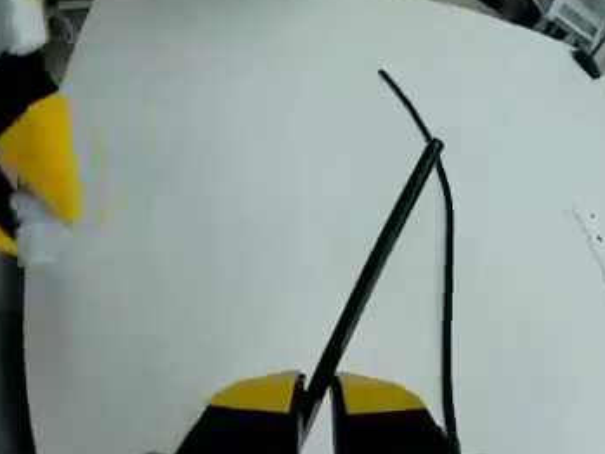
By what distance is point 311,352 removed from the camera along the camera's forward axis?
235 millimetres

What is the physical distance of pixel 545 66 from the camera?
0.558 metres

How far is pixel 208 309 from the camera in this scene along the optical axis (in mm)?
236

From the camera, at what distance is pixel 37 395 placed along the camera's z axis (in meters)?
0.178

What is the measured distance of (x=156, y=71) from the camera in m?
0.332

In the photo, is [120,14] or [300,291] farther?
[120,14]

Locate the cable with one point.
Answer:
(449,262)

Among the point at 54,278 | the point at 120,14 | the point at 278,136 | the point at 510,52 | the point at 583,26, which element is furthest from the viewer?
the point at 583,26

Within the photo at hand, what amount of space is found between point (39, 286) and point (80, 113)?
0.169 m

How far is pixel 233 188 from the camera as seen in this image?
0.284 m

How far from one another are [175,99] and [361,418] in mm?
319

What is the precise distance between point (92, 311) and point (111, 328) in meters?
0.019

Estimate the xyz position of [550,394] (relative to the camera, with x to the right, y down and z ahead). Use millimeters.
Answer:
(216, 151, 244)

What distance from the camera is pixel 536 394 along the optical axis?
0.243 meters

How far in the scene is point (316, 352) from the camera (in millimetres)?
236

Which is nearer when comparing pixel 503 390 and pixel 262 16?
pixel 503 390

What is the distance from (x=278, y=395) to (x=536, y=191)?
0.397 metres

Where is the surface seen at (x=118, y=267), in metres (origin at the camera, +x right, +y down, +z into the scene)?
(-0.130, 0.029, 0.235)
